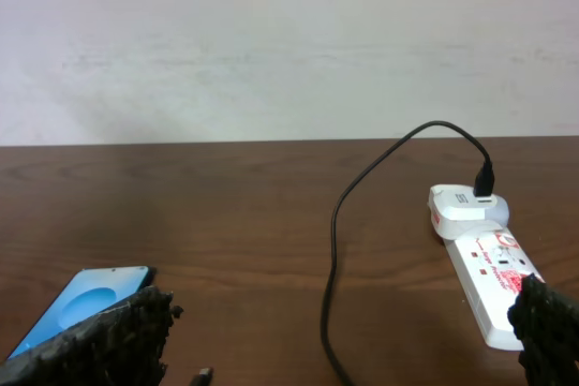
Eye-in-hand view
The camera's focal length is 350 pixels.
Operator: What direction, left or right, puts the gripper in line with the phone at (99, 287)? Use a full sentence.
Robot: To bring the tool in line with the phone at (99, 287), nudge it left.
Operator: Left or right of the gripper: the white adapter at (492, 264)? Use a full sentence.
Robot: In this image, the white adapter at (492, 264) sits on the gripper's right.
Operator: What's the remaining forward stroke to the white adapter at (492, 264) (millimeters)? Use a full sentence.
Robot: Projected onto the approach axis, the distance from the fingertips to the white adapter at (492, 264) comes to 176mm.
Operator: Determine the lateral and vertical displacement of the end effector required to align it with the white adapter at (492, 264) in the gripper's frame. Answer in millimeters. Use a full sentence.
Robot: To center the white adapter at (492, 264) on the tool axis, the gripper moves 136mm right and 110mm down.
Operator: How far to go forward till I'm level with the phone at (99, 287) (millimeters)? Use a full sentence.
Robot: Along the tool axis, the phone at (99, 287) sits beyond the tool tip by 178mm.
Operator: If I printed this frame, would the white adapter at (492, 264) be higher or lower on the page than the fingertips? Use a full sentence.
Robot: The white adapter at (492, 264) is higher in the frame.
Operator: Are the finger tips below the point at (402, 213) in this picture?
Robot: Yes.
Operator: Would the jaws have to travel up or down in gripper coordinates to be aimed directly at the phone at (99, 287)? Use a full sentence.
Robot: In the gripper frame, the vertical direction toward the phone at (99, 287) is down.
